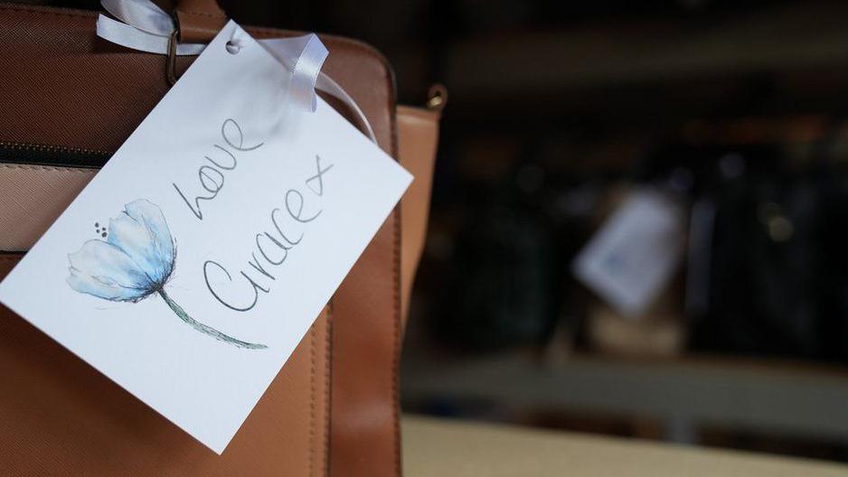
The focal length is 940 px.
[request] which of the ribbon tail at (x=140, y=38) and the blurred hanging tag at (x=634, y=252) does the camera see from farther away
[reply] blurred hanging tag
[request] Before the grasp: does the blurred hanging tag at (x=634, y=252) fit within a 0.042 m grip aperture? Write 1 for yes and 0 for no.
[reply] 0
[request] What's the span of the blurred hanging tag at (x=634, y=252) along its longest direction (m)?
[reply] 0.12
